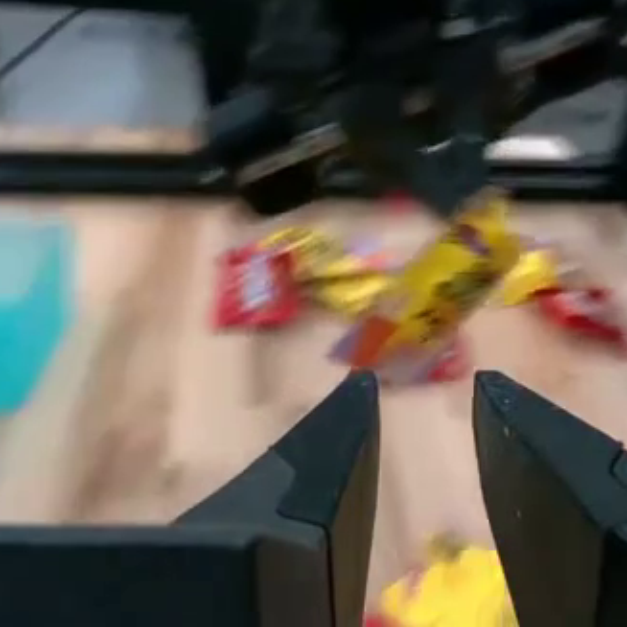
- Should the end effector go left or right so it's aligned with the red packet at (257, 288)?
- left
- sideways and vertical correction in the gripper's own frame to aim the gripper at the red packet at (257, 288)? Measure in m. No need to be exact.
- left: 0.10 m, then down: 0.11 m
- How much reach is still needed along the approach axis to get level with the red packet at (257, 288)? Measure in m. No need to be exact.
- 0.34 m
